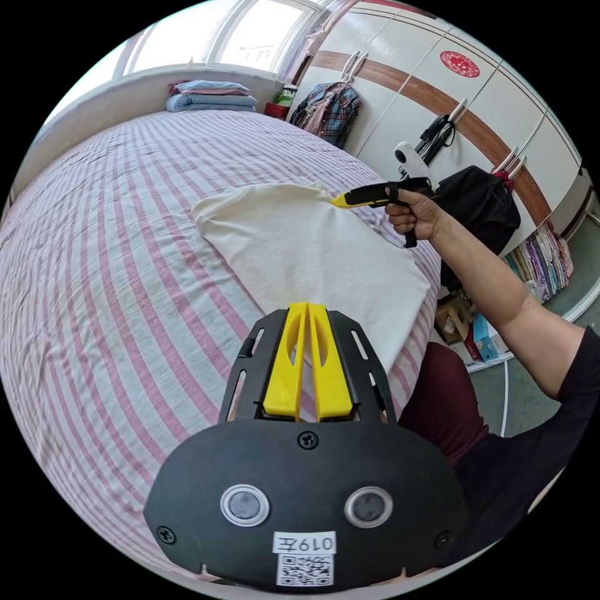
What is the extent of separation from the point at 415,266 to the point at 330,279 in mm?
247

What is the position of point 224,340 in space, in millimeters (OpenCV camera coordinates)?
(-100, 48, 212)

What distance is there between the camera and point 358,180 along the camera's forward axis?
66.5cm

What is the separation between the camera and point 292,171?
0.509 meters

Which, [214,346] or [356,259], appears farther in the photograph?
[356,259]

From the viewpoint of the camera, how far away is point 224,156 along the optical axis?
1.438ft

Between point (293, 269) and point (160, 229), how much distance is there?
25.6 centimetres

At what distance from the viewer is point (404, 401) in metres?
0.262

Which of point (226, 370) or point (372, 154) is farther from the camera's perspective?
point (372, 154)

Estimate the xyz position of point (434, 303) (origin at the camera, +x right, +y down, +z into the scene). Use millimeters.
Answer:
(411, 0, 455)

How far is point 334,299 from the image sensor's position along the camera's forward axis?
28.3cm

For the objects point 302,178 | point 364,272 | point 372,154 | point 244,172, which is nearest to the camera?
point 364,272

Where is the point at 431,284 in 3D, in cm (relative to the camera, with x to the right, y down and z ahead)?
(43.0, -6.2, 49.0)

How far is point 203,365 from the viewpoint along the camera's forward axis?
0.188m

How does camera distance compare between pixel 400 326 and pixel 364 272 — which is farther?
pixel 364 272

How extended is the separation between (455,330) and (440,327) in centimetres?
19.8

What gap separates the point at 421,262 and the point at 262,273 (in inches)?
21.31

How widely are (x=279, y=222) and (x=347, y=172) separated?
641mm

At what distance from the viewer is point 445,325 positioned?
164.0 centimetres

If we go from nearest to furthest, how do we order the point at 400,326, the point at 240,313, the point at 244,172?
the point at 240,313 → the point at 400,326 → the point at 244,172

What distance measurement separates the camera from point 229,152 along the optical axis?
46.4 centimetres

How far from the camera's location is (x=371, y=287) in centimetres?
32.0

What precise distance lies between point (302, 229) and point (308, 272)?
3.95 inches
